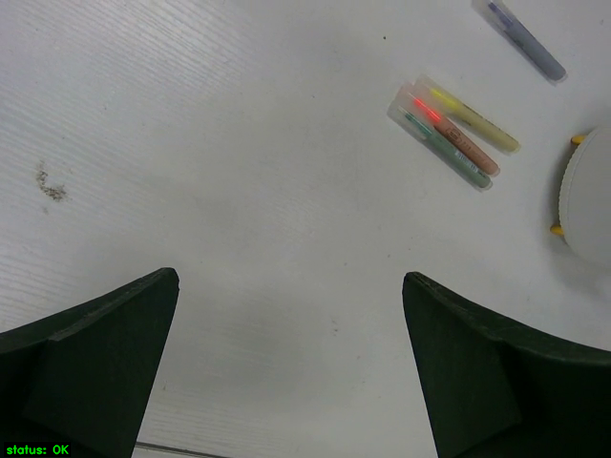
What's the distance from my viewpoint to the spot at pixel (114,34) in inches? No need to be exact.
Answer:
~8 in.
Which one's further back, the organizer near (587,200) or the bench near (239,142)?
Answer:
The organizer.
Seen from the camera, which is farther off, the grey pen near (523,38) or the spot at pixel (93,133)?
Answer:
The grey pen near (523,38).
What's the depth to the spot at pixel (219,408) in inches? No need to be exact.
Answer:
~11 in.
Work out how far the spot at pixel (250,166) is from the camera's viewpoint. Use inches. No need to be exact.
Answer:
~10 in.
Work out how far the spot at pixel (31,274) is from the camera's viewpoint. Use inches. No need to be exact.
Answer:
~8 in.
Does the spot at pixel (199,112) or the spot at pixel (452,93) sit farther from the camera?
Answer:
The spot at pixel (452,93).
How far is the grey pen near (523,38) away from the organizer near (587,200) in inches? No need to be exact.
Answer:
~6 in.
